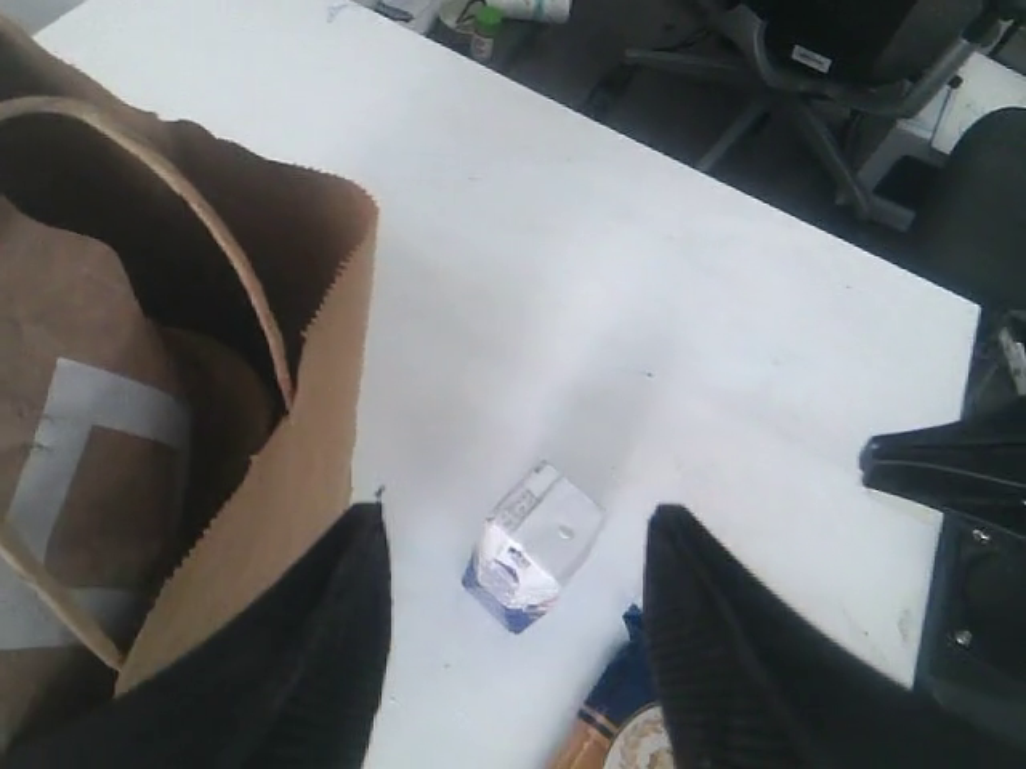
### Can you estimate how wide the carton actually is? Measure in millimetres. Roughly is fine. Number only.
45

